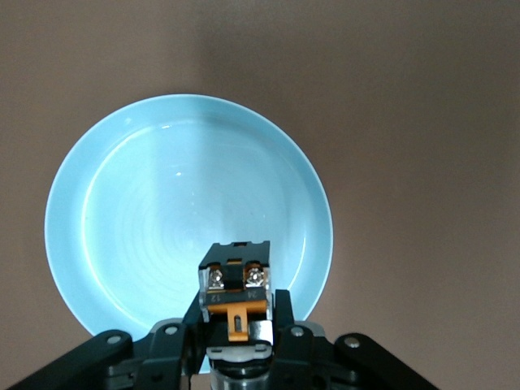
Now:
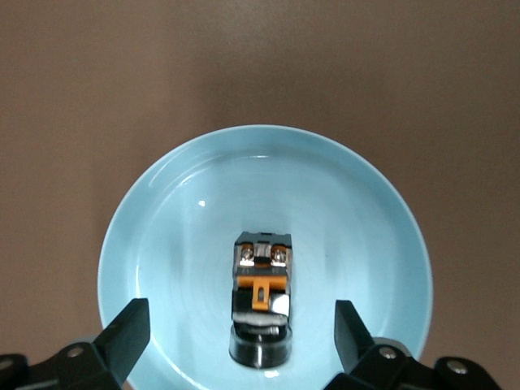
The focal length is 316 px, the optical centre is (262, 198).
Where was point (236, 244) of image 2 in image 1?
moved
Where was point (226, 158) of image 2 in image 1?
[165, 122]
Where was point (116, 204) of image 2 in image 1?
[64, 158]
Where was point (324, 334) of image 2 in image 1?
hidden
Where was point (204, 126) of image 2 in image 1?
[147, 91]
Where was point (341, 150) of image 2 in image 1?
[265, 122]
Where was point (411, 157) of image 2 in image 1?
[330, 132]
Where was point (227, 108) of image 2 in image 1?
[169, 76]
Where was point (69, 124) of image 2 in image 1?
[17, 80]
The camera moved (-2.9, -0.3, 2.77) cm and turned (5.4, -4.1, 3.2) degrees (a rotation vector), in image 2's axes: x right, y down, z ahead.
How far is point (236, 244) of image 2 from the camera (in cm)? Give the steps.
In image 1: it moved, so can't triangulate
Depth ≈ 16.7 cm
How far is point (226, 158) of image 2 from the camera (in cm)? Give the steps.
In image 1: (165, 122)
Lens distortion: small
With the camera's turn undone = (165, 122) rotated by (-5.4, 4.1, -3.2) degrees = (188, 159)
Parallax in x = 188 − 226 = -38 px
Pixels from centre = 188 − 262 = -74 px
Depth = (focal length × move right − pixels from centre × move ahead) / parallax = (316 × (-2.9) − (-74) × 2.77) / (-38) = (-916.4 − (-204.98)) / (-38) = -711.42 / (-38) = 18.7 cm
